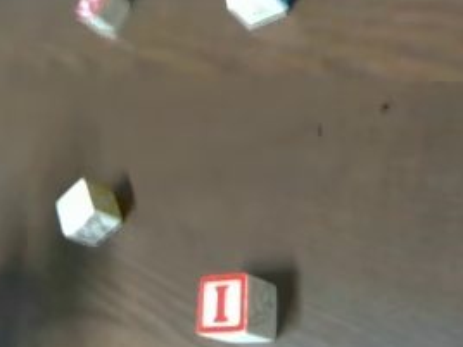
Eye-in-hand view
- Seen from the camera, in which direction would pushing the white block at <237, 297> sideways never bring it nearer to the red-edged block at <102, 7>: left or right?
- right
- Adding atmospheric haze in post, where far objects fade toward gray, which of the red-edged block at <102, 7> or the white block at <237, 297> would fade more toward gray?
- the red-edged block
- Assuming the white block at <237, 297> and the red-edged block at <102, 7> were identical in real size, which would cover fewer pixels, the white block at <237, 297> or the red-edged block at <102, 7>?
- the red-edged block
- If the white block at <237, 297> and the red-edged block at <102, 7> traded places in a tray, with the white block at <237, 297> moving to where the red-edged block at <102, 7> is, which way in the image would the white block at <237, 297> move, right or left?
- left
